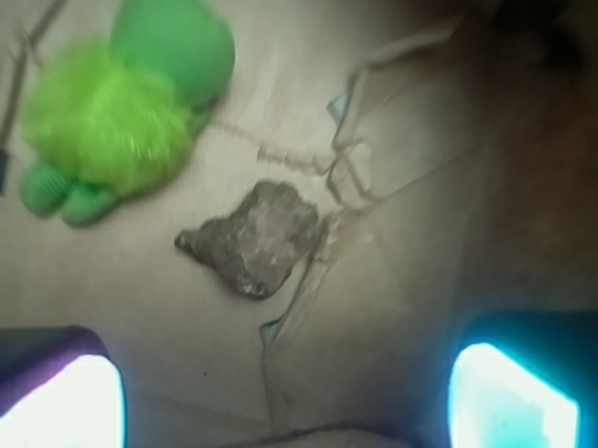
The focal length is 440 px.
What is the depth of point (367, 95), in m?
0.148
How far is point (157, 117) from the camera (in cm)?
11.6
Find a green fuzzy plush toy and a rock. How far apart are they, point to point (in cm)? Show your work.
Green fuzzy plush toy: pixel (114, 116), depth ≈ 11.2 cm
Rock: pixel (255, 245), depth ≈ 13.7 cm
Gap across the image ≈ 5.0 cm
Depth gap = 13.7 − 11.2 = 2.5 cm
Straight-line distance = √(gap across the image² + depth gap²) = √(5.0² + 2.5²) = 5.6 cm
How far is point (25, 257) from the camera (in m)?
0.132
